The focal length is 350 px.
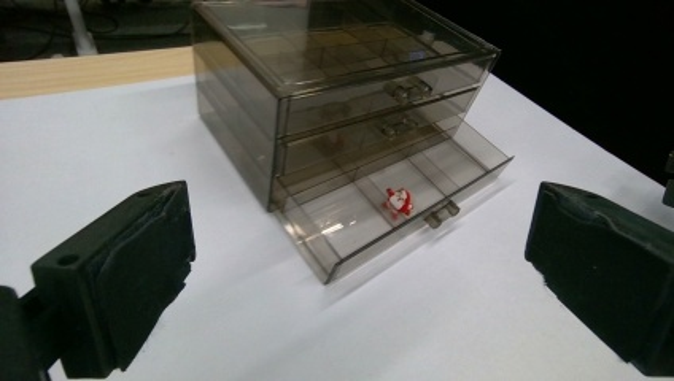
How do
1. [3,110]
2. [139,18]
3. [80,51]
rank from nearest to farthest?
[3,110] → [80,51] → [139,18]

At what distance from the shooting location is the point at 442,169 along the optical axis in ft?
1.131

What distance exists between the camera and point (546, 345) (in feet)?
0.787

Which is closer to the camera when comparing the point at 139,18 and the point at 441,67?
the point at 441,67

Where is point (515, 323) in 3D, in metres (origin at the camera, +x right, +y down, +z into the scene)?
(0.128, 0.095, 0.247)

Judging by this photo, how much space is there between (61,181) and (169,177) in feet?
0.235

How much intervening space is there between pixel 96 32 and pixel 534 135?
192.9cm

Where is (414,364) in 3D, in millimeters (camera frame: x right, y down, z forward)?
(48, 108, 213)

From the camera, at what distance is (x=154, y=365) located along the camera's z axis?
0.184m

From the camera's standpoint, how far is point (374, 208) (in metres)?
0.290

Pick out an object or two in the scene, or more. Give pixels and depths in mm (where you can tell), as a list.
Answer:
- open drawer [374,215]: 285 mm
- box [318,72]

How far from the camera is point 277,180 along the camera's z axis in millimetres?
240

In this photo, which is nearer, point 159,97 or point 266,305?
point 266,305

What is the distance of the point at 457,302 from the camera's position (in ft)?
0.815

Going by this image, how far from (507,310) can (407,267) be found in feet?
0.259

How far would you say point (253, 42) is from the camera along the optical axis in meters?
0.232

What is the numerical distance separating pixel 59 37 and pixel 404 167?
1.851m

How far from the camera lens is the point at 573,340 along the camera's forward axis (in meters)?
0.247
